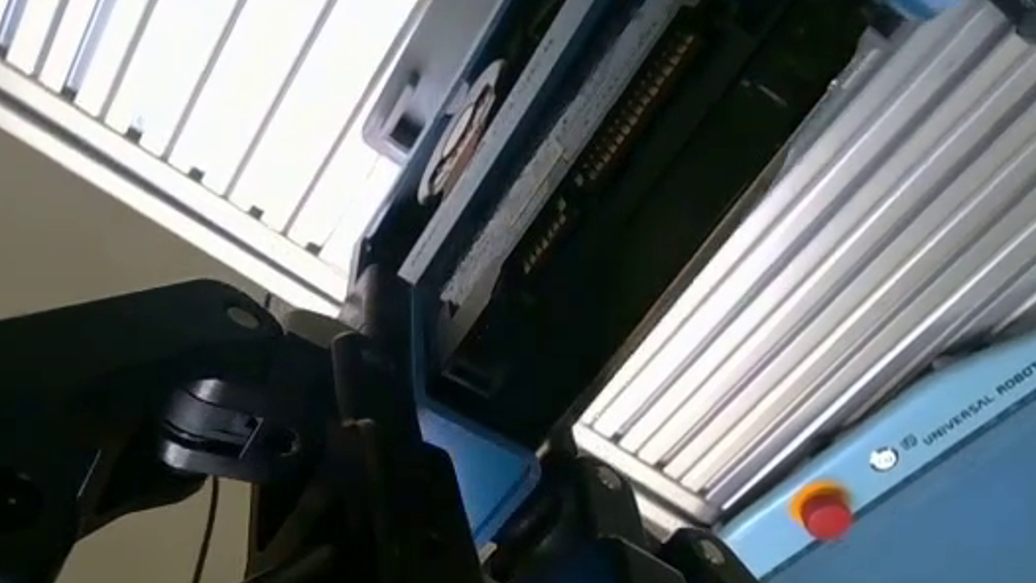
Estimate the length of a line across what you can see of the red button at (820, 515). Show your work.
True size: about 3.1 cm
Edge pixels: (800, 515), (851, 515)
Size in the image = 851 - 800 = 51 px
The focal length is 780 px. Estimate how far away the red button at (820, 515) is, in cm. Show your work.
Depth = focal length * true size / size in the image = 780 * 3.1 / 51 = 47.4 cm
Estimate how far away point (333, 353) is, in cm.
11.6
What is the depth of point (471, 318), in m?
0.13
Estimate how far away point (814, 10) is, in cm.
10.7
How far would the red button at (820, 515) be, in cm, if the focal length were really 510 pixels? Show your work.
Depth = focal length * true size / size in the image = 510 * 3.1 / 51 = 31.0 cm
